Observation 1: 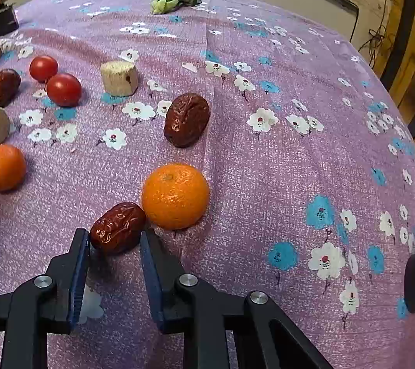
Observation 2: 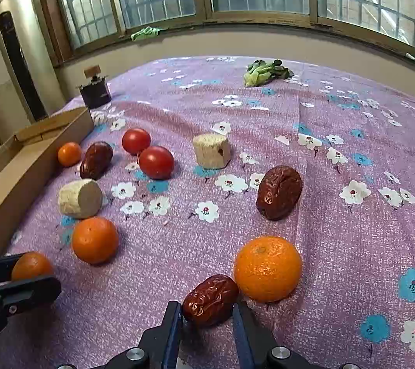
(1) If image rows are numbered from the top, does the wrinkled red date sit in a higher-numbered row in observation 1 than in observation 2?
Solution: No
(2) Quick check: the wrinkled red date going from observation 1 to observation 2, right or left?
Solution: Right
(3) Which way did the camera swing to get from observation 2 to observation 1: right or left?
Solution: Right
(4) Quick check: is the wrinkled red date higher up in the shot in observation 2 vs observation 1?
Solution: No
